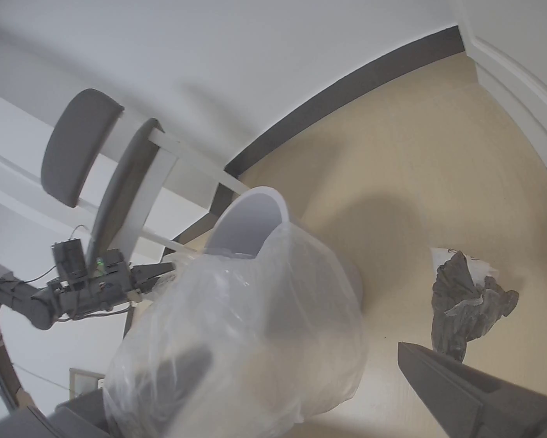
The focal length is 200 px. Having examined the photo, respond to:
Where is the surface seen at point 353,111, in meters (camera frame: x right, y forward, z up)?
(0.262, 0.626, 0.378)

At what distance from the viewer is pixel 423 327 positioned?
0.757 feet

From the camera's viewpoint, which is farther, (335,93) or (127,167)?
(335,93)

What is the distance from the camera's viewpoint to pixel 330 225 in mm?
476

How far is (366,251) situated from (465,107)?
1.436ft

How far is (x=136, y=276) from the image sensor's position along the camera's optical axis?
0.983ft

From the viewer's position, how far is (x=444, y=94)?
0.379 m

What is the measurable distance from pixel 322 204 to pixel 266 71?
51.8 centimetres

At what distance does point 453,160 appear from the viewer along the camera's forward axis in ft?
1.003

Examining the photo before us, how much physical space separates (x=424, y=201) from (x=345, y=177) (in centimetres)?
22.3

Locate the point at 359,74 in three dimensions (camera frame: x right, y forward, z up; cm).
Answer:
(27.1, 57.2, 50.0)

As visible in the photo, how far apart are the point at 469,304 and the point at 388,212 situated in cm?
28.8

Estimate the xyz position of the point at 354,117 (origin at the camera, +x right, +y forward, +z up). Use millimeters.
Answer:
(255, 605, 343)

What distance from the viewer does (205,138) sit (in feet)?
3.076

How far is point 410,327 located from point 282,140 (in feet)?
2.768

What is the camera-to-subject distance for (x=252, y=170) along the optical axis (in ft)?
3.313

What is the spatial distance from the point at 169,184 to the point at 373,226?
0.814m

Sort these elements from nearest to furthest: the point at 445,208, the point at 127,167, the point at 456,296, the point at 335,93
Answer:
the point at 456,296 → the point at 445,208 → the point at 127,167 → the point at 335,93

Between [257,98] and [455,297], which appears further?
[257,98]

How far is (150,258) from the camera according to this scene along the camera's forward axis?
138.4 cm

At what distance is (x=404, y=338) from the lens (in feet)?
0.798

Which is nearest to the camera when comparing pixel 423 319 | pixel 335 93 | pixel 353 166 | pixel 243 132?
pixel 423 319

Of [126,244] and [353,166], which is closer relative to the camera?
[126,244]
